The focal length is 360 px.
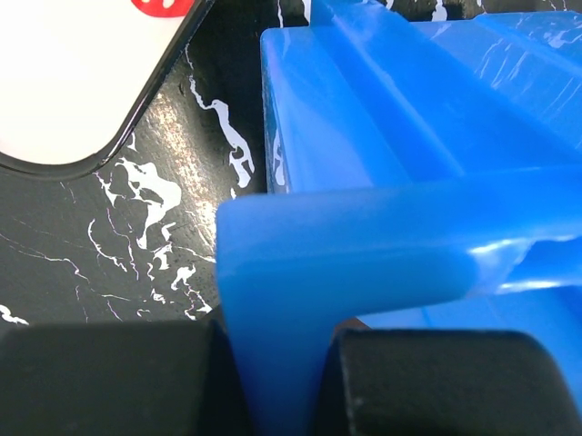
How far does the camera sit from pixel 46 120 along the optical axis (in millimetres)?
166

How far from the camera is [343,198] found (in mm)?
59

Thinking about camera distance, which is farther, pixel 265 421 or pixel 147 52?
pixel 147 52

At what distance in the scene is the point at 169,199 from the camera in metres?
0.209

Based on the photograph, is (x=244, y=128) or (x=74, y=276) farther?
(x=74, y=276)

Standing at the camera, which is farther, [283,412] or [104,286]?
[104,286]

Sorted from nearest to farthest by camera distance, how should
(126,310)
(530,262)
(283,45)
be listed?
1. (530,262)
2. (283,45)
3. (126,310)

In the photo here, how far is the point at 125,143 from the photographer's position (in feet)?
0.622

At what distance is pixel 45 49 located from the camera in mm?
156

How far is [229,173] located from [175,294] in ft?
0.315

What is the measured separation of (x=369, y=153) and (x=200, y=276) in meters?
0.181

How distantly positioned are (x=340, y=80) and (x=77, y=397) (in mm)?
112

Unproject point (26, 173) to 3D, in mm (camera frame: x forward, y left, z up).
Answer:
(171, 130, 23)

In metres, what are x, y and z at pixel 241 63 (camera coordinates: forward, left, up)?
(0.181, 0.026, 0.081)

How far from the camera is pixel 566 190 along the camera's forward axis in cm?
5.8

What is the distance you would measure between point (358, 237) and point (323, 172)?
0.033m

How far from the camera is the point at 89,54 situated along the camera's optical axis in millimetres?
159

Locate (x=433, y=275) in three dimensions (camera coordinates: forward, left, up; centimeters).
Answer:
(5.4, -2.2, -0.8)

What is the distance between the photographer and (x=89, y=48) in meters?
0.158

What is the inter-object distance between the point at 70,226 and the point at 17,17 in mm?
106

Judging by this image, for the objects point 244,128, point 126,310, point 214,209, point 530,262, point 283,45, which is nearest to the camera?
point 530,262

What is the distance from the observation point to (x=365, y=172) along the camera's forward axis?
0.267 ft

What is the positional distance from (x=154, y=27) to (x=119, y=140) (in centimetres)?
5.4
